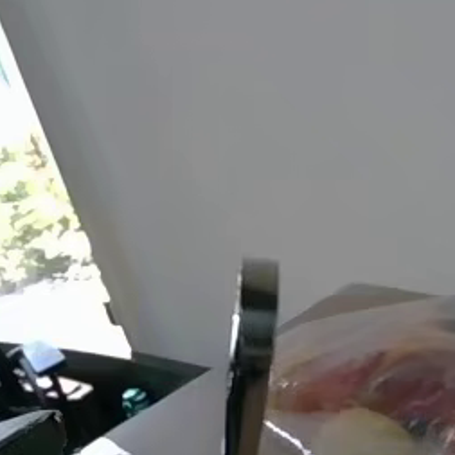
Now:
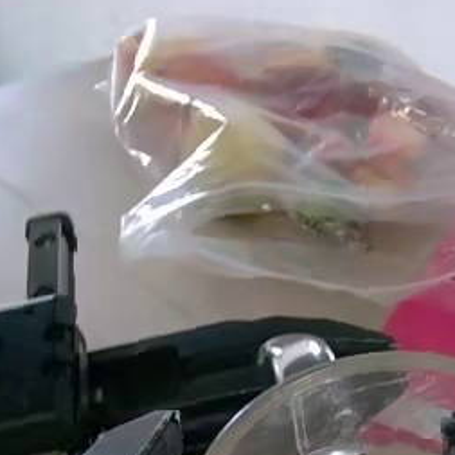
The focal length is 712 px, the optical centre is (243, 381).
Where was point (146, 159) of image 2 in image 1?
out of view
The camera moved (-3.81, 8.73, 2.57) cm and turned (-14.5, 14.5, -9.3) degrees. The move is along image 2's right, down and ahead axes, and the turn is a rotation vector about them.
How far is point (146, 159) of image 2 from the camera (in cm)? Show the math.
In image 1: out of view, so can't triangulate
Estimated depth ~ 45.0 cm
